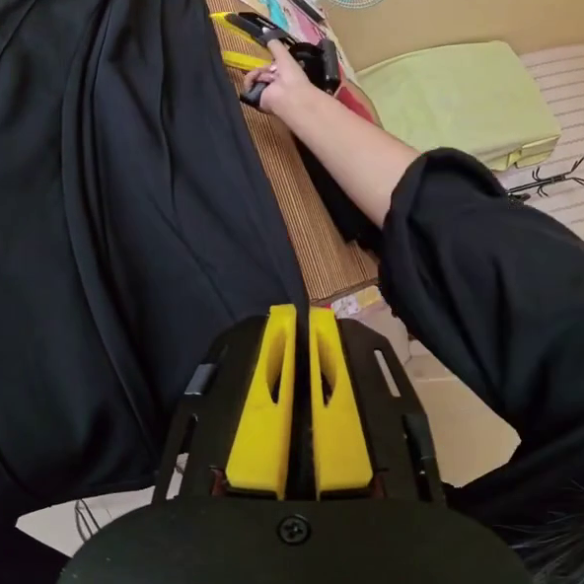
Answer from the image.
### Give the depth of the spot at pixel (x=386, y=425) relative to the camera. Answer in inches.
Approximately 2.7 inches.

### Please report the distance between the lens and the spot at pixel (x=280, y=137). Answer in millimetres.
About 441 millimetres from the camera.

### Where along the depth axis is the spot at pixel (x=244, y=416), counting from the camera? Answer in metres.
Approximately 0.073 metres.

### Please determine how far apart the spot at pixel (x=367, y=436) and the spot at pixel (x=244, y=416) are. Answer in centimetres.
About 3.5 centimetres, straight-line.

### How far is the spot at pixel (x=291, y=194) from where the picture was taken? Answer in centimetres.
Looks like 42.3 centimetres.

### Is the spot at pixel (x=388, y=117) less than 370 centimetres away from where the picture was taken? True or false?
true

